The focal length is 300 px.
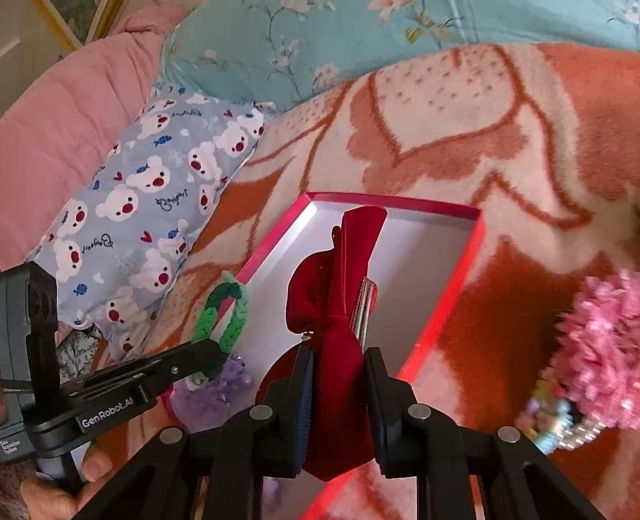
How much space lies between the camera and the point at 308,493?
15.1cm

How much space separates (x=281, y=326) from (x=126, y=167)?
15.46 inches

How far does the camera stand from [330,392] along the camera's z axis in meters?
0.102

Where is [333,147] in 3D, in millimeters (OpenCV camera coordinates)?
(17, -158, 399)

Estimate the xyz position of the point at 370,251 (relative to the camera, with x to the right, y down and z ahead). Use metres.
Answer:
(0.025, -0.004, 0.150)

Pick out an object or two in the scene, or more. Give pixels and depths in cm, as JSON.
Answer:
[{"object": "red velvet bow", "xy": [338, 285], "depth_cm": 13.7}]

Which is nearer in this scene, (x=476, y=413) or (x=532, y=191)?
(x=476, y=413)

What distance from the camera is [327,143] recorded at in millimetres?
411

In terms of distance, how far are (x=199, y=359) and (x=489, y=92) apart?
1.325ft

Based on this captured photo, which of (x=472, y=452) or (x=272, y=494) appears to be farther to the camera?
(x=272, y=494)

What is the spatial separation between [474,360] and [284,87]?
0.530 m

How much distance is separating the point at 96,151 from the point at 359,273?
1.975ft

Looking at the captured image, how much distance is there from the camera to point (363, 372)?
0.106m

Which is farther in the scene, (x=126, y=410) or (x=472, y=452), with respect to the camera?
(x=126, y=410)

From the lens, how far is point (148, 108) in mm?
491

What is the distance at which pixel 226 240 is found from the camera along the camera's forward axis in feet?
1.442

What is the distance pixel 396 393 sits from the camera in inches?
3.28

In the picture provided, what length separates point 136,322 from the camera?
1.315ft
